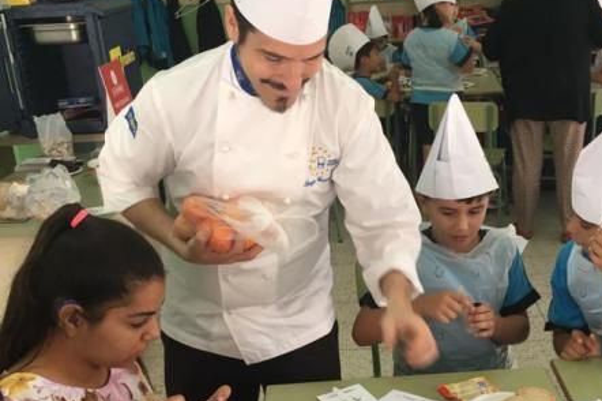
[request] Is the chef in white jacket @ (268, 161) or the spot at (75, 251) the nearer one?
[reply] The spot at (75, 251).
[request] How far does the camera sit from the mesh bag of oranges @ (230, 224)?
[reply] ~1.98 m.
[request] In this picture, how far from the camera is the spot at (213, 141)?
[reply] ~2.02 m.
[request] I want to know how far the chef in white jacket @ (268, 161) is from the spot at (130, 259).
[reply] ~0.37 m.
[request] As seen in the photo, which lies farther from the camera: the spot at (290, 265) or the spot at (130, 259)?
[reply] The spot at (290, 265).
